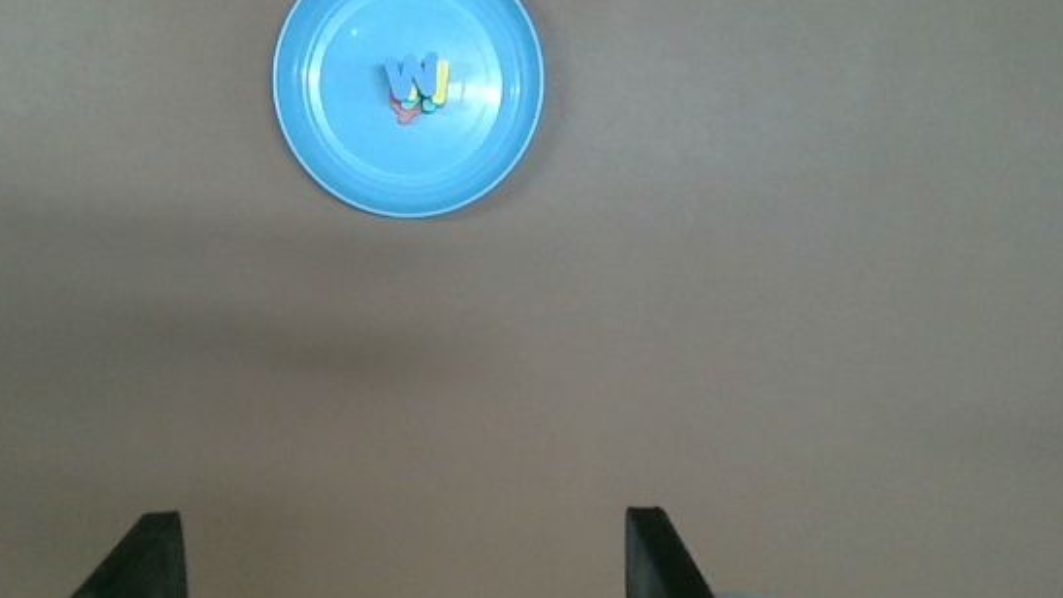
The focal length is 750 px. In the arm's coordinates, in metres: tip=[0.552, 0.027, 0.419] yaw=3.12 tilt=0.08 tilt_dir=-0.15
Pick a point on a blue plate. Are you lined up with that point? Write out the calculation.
Blue plate: pixel (406, 53)
Where the gripper would land: (479, 264)
Gap right in the picture ≈ -0.053 m
Gap up in the picture ≈ 0.161 m
Picture right, in the arm's axes = (cos(yaw), sin(yaw)) = (cos(3.12), sin(3.12)) = (-1.000, 0.022)
Picture up, in the arm's axes = (-sin(yaw), cos(yaw)) = (-0.022, -1.000)
Move = gap right * picture right + gap up * picture up = -0.053 * (-1.000, 0.022) + 0.161 * (-0.022, -1.000) = (0.049, -0.162) m
Goal = tip + move = (0.552, 0.027) + (0.049, -0.162) = (0.601, -0.135) m
Distance to move = sqrt(0.049^2 + (-0.162)^2) = 0.169 m
Lined up (within 0.02 m)? 0.169 >= 0.02, so no
